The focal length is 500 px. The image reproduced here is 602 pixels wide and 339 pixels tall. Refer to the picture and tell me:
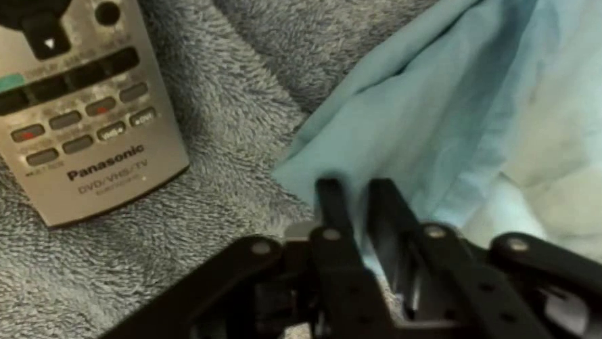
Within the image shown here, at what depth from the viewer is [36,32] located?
11.6 cm

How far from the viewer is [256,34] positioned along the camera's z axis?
0.585 ft

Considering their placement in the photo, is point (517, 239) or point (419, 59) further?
point (419, 59)

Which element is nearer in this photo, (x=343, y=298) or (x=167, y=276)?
(x=343, y=298)

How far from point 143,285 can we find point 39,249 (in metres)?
0.04

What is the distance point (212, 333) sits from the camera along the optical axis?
0.322 ft

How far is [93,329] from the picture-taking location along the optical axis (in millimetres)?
178

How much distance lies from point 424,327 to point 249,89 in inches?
3.95

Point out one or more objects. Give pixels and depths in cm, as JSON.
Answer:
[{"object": "blue towel", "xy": [408, 132], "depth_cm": 18.4}, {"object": "silver remote control", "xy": [21, 70], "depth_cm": 12.0}]

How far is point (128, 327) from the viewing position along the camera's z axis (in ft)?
0.30

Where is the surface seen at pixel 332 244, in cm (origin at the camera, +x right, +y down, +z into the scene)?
(0.8, 1.9, 12.4)

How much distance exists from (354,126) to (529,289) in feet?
0.25

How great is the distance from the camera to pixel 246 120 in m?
0.17

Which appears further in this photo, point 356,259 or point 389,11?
point 389,11

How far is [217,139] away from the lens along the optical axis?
182 millimetres

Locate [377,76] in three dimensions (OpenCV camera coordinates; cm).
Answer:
(2.8, -3.5, 18.5)

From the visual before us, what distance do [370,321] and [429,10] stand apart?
145 millimetres

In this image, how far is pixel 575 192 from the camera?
243 mm
